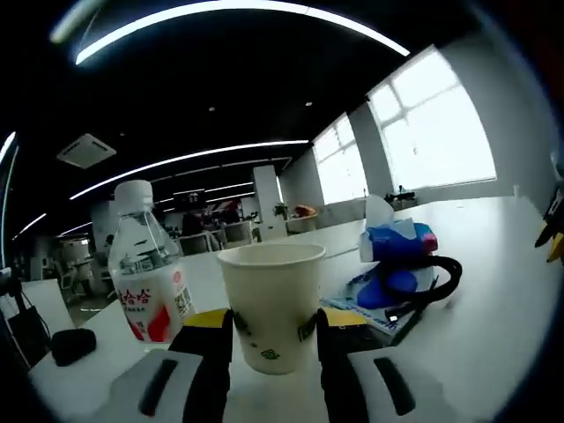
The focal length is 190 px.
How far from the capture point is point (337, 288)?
0.946 feet

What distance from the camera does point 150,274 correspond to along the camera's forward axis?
94mm

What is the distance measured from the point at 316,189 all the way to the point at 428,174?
3.515 meters

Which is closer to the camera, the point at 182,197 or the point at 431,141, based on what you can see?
the point at 431,141

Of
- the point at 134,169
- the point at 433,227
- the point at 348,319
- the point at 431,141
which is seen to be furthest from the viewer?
the point at 134,169

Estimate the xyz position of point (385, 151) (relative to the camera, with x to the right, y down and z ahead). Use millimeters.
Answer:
(1711, -1176, 2527)

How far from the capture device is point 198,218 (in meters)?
2.386

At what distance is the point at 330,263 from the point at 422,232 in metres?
0.226

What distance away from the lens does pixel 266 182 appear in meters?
6.059

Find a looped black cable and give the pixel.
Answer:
(427, 284)

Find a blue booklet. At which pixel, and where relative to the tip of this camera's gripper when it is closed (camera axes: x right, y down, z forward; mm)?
(374, 315), offset (99, 43, 33)

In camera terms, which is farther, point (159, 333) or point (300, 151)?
point (300, 151)

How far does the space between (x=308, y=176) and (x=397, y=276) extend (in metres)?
5.540

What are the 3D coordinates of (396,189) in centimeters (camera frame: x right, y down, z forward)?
(184.2, -53.4, 253.0)

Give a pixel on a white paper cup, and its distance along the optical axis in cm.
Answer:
(271, 300), 8.8 cm

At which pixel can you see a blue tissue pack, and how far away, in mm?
(394,243), 259 mm

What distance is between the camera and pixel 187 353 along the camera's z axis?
58mm

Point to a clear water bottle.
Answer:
(148, 280)

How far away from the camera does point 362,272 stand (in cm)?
32.5

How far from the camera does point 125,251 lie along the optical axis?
9.2 cm

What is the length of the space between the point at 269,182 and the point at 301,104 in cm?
320.4

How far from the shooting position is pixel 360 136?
3.032m
